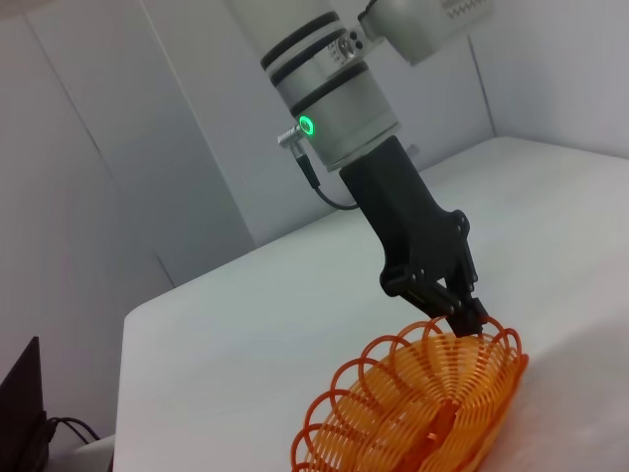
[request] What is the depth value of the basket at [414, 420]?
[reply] 40.4 centimetres
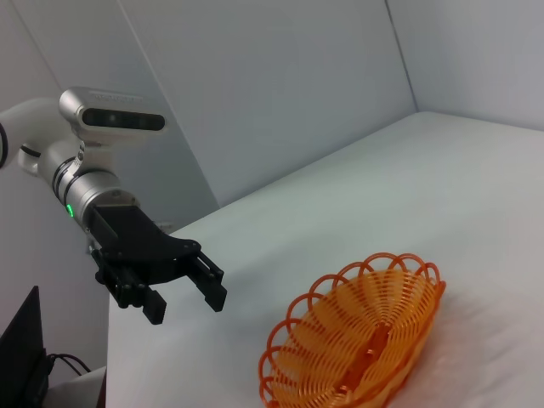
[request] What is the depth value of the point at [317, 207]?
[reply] 71.5 centimetres
